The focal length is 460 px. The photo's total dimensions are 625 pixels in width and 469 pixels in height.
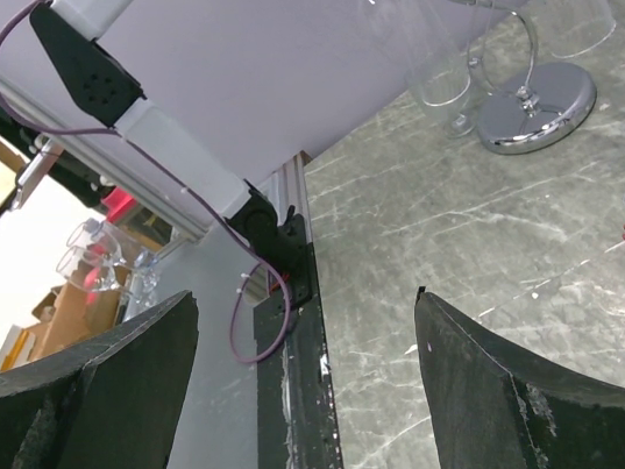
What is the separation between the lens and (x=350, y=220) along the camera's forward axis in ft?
2.37

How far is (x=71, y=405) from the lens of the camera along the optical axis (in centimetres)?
7.5

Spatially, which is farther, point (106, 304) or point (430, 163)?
point (106, 304)

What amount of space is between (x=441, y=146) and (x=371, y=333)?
0.31m

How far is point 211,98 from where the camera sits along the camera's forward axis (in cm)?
87.0

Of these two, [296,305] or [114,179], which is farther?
[114,179]

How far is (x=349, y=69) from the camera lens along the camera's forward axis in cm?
85.6

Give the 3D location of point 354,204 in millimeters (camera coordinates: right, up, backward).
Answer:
(68, 49, -743)

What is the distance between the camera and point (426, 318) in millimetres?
131

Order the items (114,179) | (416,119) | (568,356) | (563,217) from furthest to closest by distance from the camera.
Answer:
(114,179) → (416,119) → (563,217) → (568,356)

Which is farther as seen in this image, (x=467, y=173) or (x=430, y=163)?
(x=430, y=163)

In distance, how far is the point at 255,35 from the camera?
0.80 m

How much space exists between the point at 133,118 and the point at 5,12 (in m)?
0.38

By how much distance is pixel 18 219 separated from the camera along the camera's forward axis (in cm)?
263.4

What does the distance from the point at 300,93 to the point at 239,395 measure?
1.821ft

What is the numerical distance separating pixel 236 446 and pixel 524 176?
499 millimetres

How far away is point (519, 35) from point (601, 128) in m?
0.28

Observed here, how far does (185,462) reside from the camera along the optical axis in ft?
2.09

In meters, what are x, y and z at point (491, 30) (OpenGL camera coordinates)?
(0.307, 0.348, -0.778)

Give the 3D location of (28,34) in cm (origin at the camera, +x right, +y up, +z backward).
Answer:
(-46.2, 32.5, -75.1)

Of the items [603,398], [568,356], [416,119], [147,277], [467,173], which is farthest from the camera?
[147,277]

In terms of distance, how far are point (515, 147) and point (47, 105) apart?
784 millimetres

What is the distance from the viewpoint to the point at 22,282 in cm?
243.3
